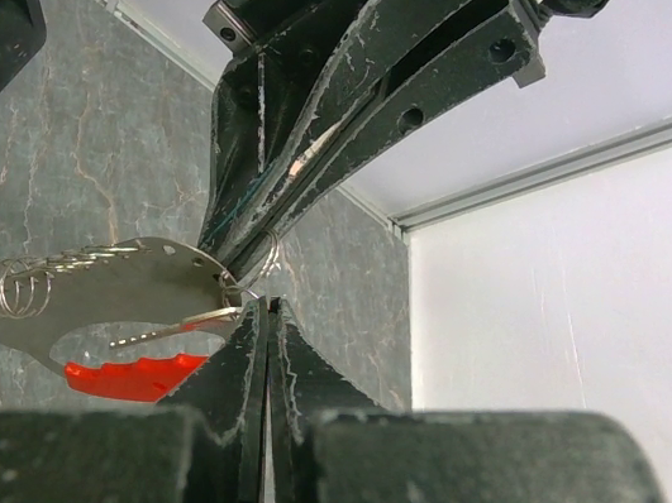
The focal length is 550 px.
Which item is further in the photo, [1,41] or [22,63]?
[22,63]

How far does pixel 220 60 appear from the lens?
71.8cm

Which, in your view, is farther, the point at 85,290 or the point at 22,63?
the point at 22,63

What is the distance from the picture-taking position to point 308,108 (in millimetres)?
165

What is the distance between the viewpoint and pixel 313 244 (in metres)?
0.766

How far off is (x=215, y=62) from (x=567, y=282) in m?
0.588

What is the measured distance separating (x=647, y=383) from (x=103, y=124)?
28.03 inches

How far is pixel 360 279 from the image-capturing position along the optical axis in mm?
842

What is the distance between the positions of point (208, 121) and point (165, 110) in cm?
6.5

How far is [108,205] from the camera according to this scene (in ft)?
1.675

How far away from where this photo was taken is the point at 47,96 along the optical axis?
1.596ft

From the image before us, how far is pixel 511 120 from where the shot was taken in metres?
0.823

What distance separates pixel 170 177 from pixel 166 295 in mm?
441

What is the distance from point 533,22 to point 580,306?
0.713m

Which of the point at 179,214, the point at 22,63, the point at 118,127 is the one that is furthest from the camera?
the point at 179,214

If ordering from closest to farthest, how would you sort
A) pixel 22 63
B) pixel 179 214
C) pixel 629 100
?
pixel 22 63 < pixel 179 214 < pixel 629 100

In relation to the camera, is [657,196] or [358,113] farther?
[657,196]

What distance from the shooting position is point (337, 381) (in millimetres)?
89

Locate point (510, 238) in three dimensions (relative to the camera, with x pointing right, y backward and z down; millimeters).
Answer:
(279, -919, -22)

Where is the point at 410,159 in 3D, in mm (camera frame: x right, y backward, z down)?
(119, -914, -150)

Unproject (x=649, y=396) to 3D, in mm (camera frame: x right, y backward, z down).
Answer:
(382, -716, 178)

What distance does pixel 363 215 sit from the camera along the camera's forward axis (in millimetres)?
904

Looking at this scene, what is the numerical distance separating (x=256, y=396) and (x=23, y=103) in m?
0.493
